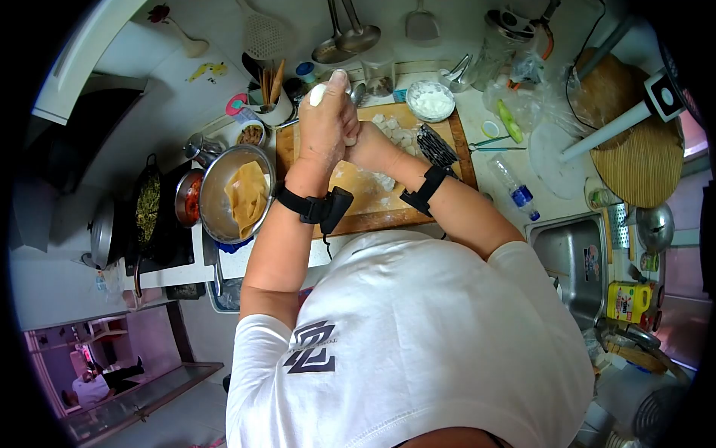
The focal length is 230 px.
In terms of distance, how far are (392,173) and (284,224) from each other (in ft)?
0.56

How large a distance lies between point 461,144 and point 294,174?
0.52 m

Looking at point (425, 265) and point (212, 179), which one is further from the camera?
point (212, 179)

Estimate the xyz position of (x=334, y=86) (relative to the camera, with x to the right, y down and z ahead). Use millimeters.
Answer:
(-27, -157, 231)

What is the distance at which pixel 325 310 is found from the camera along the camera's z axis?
0.25 meters

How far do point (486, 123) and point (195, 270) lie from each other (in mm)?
1151

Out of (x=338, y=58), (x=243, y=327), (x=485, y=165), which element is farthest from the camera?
(x=485, y=165)

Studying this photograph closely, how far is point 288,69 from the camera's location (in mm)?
615

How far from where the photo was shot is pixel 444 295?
0.678 ft

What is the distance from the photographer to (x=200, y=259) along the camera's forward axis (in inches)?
28.11

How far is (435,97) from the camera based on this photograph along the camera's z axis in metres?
0.57

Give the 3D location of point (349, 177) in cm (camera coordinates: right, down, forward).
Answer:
(-2.2, -12.4, 61.9)

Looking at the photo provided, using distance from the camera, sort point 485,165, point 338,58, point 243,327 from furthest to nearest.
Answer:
point 485,165, point 338,58, point 243,327

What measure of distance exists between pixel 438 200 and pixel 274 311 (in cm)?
27.9

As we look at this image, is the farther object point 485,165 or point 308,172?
point 485,165

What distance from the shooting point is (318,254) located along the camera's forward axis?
0.66 metres

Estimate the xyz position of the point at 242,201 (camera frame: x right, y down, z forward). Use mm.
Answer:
(-369, -76, 684)

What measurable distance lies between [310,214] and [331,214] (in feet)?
0.17

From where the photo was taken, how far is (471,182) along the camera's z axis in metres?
0.58

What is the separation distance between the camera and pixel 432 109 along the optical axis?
574 mm

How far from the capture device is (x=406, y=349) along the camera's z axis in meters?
0.17

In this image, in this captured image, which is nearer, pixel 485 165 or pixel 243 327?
pixel 243 327

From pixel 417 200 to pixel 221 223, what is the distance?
605 millimetres
